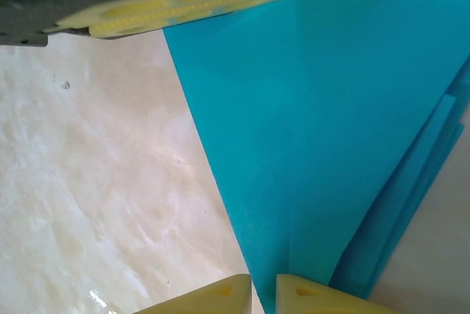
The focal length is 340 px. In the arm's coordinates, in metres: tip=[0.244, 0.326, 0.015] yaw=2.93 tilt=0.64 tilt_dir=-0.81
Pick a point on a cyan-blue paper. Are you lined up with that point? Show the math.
Cyan-blue paper: at (313, 88)
Spot straight below the gripper: (274, 282)
Error right in the picture ≈ 0.012 m
Error up in the picture ≈ 0.054 m
Picture right, in the arm's axes = (cos(yaw), sin(yaw)) = (cos(2.93), sin(2.93)) = (-0.978, 0.210)
Picture up, in the arm's axes = (-sin(yaw), cos(yaw)) = (-0.210, -0.978)
Move = error right × picture right + error up × picture up = 0.012 × (-0.978, 0.210) + 0.054 × (-0.210, -0.978) = (-0.023, -0.050) m
New position = tip + move = (0.244, 0.326) + (-0.023, -0.050) = (0.221, 0.276) m
Length of the move = √((-0.023)² + (-0.050)²) = 0.055 m
Lined up (within 0.02 m)? 0.055 ≥ 0.02, so no
